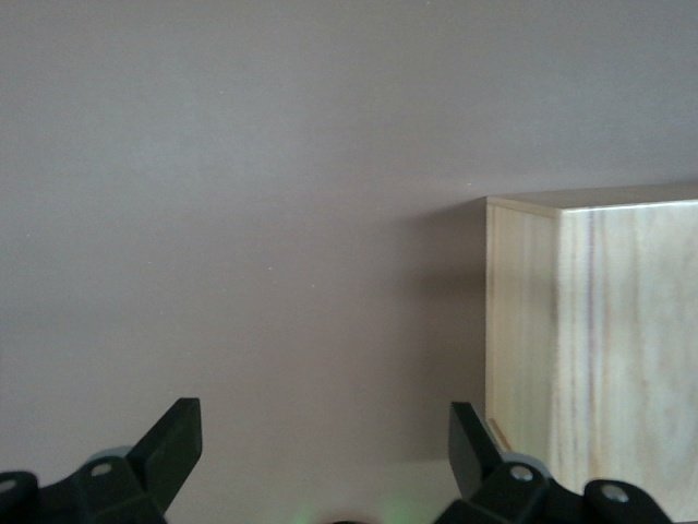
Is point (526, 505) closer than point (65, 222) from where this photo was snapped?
Yes

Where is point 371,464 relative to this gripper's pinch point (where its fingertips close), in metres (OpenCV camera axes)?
(0.040, 0.252, 0.505)

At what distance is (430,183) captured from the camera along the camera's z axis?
0.582 meters

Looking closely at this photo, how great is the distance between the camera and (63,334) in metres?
0.623

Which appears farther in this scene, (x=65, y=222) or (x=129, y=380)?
(x=129, y=380)

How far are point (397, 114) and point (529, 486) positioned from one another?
20.85 inches

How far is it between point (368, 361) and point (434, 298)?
0.450 ft

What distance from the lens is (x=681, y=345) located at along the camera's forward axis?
0.408 metres

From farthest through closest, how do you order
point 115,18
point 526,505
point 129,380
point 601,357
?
point 129,380, point 115,18, point 601,357, point 526,505

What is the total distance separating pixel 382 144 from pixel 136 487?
20.53 inches

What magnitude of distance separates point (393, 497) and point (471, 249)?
41.9cm

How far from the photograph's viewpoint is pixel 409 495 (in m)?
0.681

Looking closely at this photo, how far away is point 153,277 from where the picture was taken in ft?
1.990

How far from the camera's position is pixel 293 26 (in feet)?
1.773

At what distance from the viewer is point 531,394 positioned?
0.474 metres

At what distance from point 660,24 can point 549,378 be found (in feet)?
1.588

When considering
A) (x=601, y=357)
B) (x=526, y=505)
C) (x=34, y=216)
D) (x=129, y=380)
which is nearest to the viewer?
(x=526, y=505)

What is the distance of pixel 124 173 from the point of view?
22.70 inches

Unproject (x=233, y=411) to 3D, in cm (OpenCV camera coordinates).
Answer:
(-18.3, 22.2, 65.0)

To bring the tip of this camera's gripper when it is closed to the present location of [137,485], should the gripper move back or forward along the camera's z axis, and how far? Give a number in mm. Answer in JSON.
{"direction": "back", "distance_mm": 54}

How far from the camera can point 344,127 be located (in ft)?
1.857

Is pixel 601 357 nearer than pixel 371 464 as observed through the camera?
Yes

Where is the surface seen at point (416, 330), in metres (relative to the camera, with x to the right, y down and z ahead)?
(0.094, 0.094, 0.625)

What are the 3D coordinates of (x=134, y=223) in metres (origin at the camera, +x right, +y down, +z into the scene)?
(-0.306, -0.061, 0.591)

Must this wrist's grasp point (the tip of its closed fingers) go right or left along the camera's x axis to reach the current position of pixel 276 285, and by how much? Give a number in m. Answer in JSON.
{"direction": "left", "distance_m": 0.099}

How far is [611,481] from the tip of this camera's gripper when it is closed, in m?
0.098

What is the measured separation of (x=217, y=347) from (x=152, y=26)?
1.451 feet
